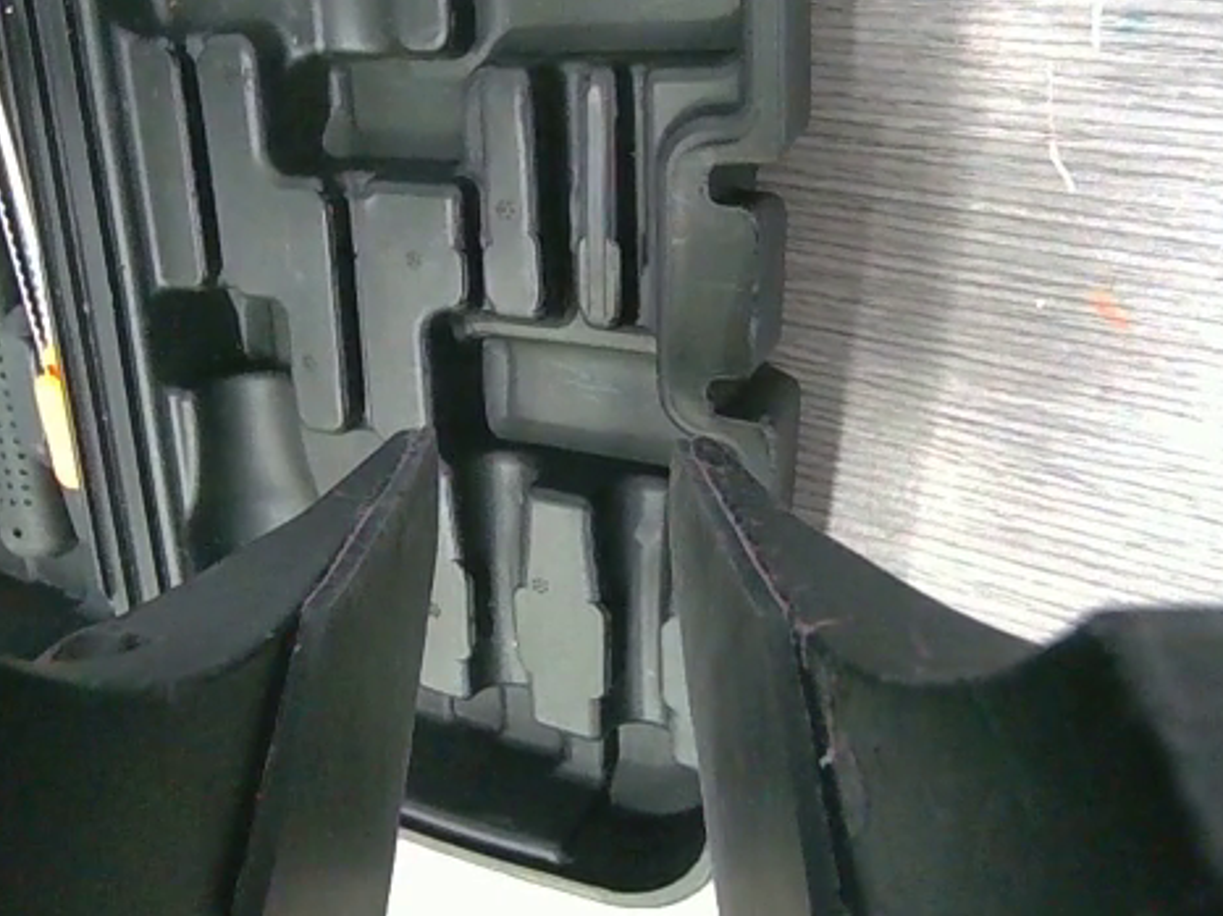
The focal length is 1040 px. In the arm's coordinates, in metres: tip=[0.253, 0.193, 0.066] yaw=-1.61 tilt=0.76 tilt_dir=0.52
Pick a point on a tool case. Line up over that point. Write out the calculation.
Tool case: at (389, 3)
Where the gripper would land: (665, 372)
Error right in the picture ~ -0.053 m
Error up in the picture ~ 0.065 m
Picture right, in the arm's axes = (cos(yaw), sin(yaw)) = (cos(-1.61), sin(-1.61)) = (-0.039, -0.999)
Picture up, in the arm's axes = (-sin(yaw), cos(yaw)) = (0.999, -0.039)
Move = error right * picture right + error up * picture up = -0.053 * (-0.039, -0.999) + 0.065 * (0.999, -0.039) = (0.067, 0.050) m
New position = tip + move = (0.253, 0.193) + (0.067, 0.050) = (0.320, 0.243) m
Length of the move = sqrt(0.067**2 + 0.050**2) = 0.084 m
Lined up already (within 0.02 m)? 0.084 >= 0.02, so no
